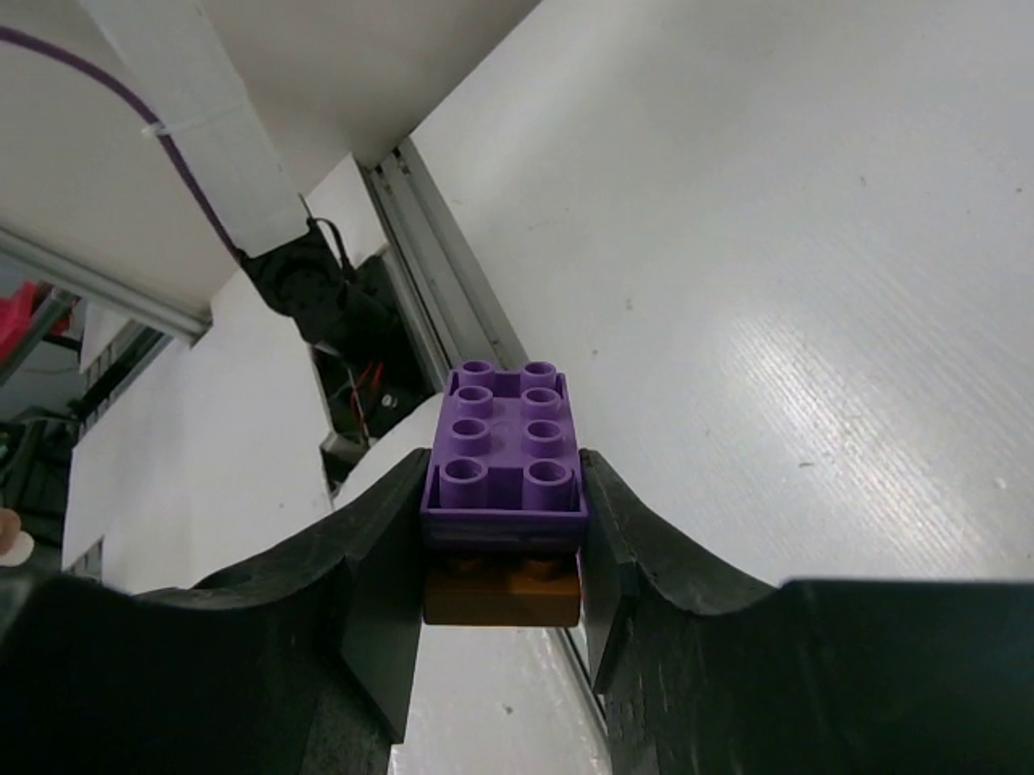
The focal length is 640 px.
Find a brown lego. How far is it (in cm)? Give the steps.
Location: (472, 590)
Opposite edges: (501, 626), (502, 555)
Apparent span = sqrt((502 - 501)^2 + (626 - 555)^2) = 71 px
Real span: about 1.4 cm
Depth = focal length * real span / apparent span = 640 * 1.4 / 71 = 12.6 cm
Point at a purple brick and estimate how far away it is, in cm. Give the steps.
Location: (504, 475)
Opposite edges: (432, 456), (577, 456)
Apparent span = 577 - 432 = 145 px
Real span: about 3.1 cm
Depth = focal length * real span / apparent span = 640 * 3.1 / 145 = 13.7 cm
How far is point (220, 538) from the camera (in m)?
0.613
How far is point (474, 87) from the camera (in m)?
0.663
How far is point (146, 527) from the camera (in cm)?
70.3
